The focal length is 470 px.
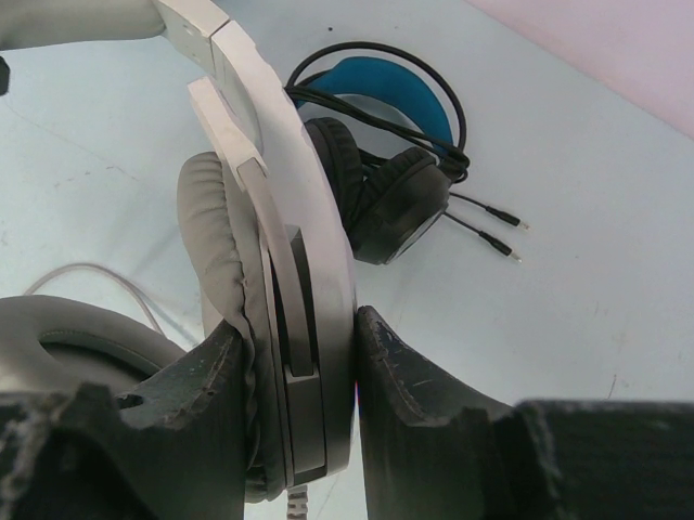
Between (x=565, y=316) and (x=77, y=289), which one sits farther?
(x=565, y=316)

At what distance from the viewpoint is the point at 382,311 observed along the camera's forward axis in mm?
415

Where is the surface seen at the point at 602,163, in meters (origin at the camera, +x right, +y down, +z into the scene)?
(0.270, -0.103, 0.518)

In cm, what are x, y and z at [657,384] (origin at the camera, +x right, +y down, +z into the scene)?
(28.7, 11.6, 45.5)

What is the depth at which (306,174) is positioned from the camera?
0.126 metres

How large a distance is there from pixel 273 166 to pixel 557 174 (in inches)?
17.72

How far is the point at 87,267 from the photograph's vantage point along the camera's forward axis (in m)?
0.367

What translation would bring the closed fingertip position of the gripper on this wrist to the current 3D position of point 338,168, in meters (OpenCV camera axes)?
(0.007, -0.083, 0.185)

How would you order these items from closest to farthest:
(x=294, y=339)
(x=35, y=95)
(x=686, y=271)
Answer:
(x=294, y=339) < (x=35, y=95) < (x=686, y=271)

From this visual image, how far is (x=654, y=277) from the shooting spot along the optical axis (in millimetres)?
489

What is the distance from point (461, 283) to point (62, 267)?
347mm

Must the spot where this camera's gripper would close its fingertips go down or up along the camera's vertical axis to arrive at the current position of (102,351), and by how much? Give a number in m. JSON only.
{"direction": "down", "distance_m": 0.021}

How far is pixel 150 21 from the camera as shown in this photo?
0.451 feet

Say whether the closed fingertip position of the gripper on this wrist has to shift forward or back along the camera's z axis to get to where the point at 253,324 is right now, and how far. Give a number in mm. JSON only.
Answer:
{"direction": "back", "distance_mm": 32}

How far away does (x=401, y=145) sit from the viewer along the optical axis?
1.517ft

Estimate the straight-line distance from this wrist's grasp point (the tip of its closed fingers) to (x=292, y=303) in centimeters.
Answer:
3.3

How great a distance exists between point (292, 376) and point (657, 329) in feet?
1.553

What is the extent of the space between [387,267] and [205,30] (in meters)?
0.316

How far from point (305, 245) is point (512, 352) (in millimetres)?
360

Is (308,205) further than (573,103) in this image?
No

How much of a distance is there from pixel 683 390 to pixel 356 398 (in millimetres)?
458

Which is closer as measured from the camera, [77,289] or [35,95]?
[77,289]

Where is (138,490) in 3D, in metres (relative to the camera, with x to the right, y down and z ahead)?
(-0.022, 0.025, 0.048)

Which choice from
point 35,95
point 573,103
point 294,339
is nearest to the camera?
point 294,339

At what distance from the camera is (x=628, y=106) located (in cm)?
55.1

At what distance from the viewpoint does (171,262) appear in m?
0.385

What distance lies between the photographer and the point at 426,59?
0.508 metres
